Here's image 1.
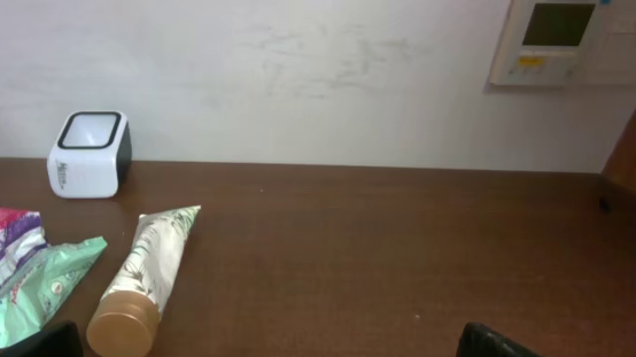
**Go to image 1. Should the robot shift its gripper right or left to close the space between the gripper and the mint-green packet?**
left

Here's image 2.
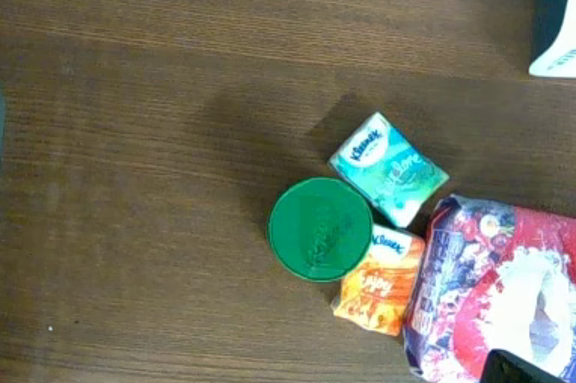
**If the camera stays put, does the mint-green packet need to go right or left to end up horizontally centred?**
left

